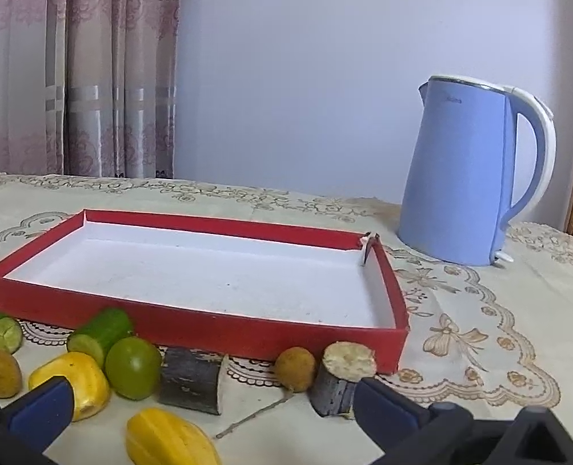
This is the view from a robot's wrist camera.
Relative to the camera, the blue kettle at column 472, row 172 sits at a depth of 49.8 centimeters.
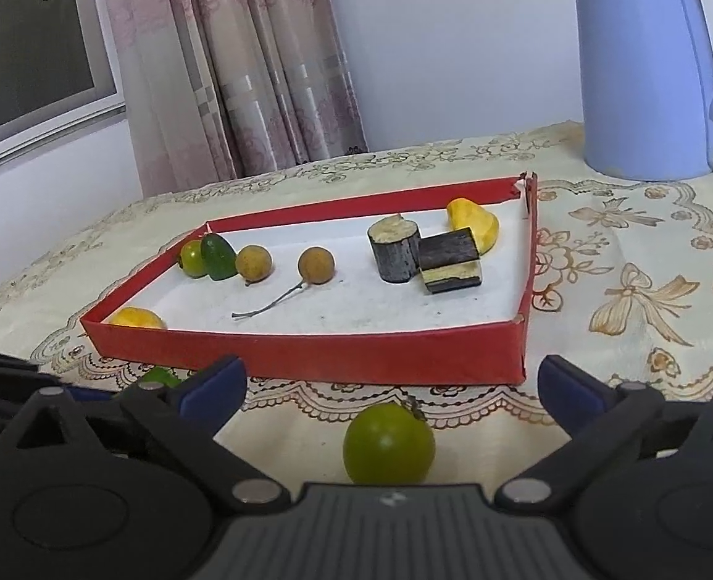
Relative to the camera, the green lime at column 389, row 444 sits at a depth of 16.0 centimeters.
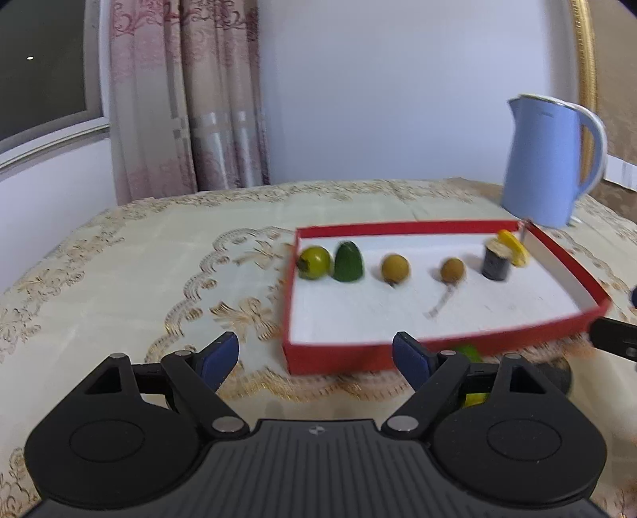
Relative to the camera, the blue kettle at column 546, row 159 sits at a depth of 37.8 centimeters.
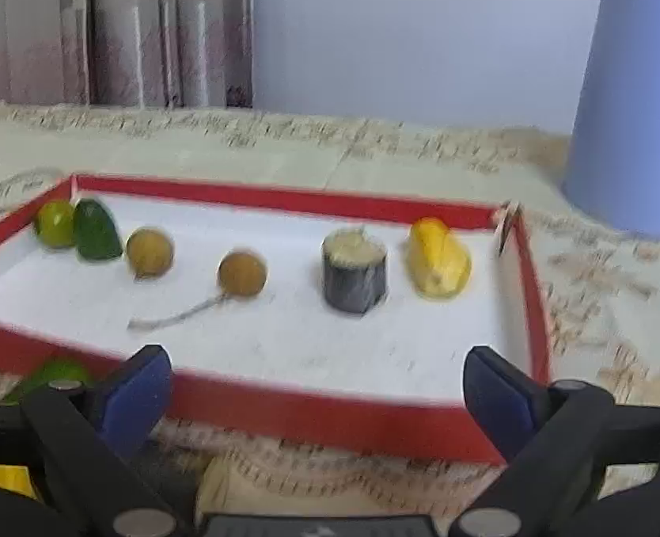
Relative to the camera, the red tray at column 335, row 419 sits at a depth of 22.2 centimeters.
